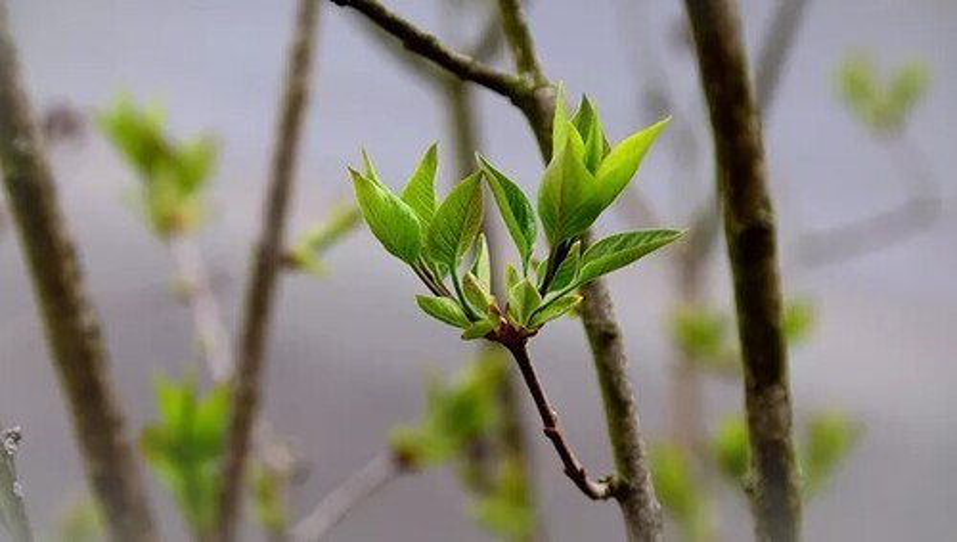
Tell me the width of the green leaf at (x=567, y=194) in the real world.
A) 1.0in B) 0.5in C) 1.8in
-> B
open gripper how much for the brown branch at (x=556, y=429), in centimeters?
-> 0.3cm.
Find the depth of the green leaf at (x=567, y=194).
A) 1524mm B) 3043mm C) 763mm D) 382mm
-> D
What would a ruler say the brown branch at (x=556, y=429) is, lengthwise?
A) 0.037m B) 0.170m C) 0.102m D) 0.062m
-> A
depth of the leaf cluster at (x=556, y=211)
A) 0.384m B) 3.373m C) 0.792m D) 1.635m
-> A
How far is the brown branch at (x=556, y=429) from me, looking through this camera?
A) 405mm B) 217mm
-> A
